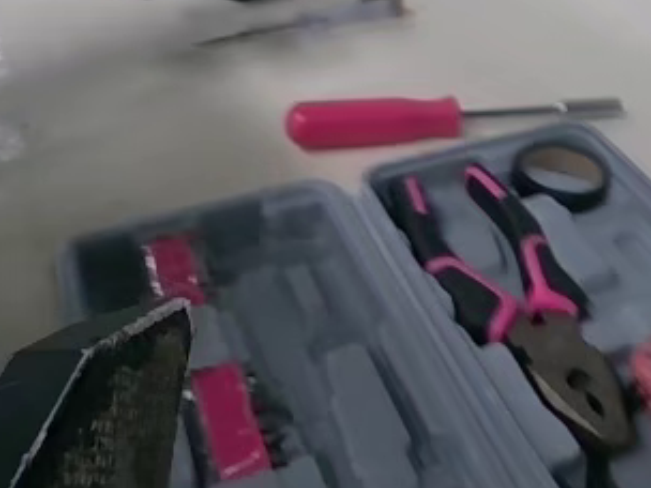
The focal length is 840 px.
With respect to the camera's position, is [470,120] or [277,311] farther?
[470,120]

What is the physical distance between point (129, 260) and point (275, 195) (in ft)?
0.207

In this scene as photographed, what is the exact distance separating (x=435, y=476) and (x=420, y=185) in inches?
5.67

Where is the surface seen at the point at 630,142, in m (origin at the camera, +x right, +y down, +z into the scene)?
(0.147, -0.049, 0.395)

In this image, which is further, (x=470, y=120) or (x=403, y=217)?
(x=470, y=120)

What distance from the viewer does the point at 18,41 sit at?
0.526 metres

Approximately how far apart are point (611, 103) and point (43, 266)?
0.915 feet

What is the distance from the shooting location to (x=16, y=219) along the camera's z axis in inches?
15.30

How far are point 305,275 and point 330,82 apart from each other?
0.166m

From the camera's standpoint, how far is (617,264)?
1.037ft

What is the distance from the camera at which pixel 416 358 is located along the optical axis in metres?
0.285

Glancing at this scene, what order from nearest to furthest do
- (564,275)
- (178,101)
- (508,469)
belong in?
1. (508,469)
2. (564,275)
3. (178,101)

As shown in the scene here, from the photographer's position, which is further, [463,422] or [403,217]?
[403,217]

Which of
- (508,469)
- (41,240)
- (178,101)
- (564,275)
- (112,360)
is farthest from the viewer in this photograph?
(178,101)

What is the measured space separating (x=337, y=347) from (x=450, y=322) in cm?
4.1

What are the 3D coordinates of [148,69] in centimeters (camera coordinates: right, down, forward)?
(-9.8, -9.7, 48.3)

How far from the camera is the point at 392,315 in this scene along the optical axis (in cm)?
30.1

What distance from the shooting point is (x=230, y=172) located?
0.401 metres

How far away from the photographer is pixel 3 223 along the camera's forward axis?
0.387 meters

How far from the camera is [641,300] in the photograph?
300mm

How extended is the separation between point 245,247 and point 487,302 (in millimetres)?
103

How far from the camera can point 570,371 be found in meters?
0.275

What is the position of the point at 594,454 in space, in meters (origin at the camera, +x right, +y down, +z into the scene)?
(0.084, 0.066, 0.253)
